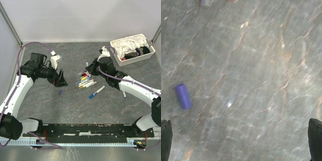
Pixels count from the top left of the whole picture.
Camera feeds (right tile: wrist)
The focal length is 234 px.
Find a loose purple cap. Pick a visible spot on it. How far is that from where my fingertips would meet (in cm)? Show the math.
Where the fingertips would meet: at (238, 123), depth ≈ 14.9 cm
Loose purple cap: at (183, 97), depth ≈ 29.4 cm
Ahead = object depth - fingertip depth = 29.4 - 14.9 = 14.5 cm
Right of the fingertips ≈ -7.2 cm
Down from the fingertips ≈ -1.6 cm
Total distance = sqrt(ahead^2 + right^2 + down^2) = sqrt(14.5^2 + (-7.2)^2 + (-1.6)^2) = 16.3 cm
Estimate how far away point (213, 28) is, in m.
0.299
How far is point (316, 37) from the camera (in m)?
0.338
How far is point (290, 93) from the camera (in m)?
0.341
